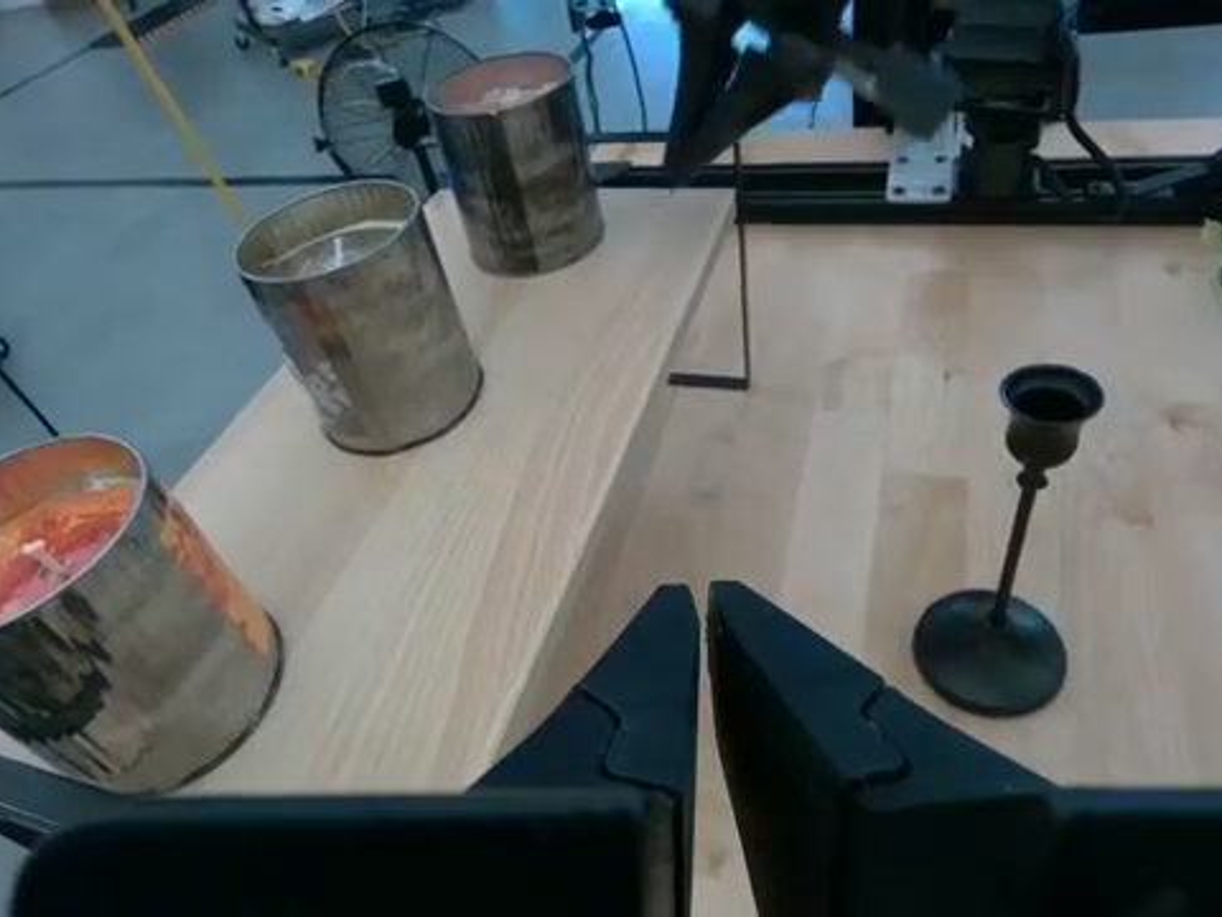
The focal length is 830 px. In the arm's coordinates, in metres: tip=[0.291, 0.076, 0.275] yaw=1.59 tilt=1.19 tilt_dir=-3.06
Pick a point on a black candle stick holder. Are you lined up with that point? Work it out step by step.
Black candle stick holder: pixel (991, 650)
Going straight down, the gripper lands: below the picture
Error right in the picture ≈ 0.129 m
Error up in the picture ≈ 0.163 m
Picture right, in the arm's axes = (cos(yaw), sin(yaw)) = (cos(1.59), sin(1.59)) = (-0.019, 1.000)
Picture up, in the arm's axes = (-sin(yaw), cos(yaw)) = (-1.000, -0.019)
Move = error right × picture right + error up × picture up = 0.129 × (-0.019, 1.000) + 0.163 × (-1.000, -0.019) = (-0.165, 0.126) m
Target = tip + move = (0.291, 0.076) + (-0.165, 0.126) = (0.126, 0.202) m
Length of the move = √((-0.165)² + 0.126²) = 0.208 m
Lined up (within 0.02 m)? 0.208 ≥ 0.02, so no
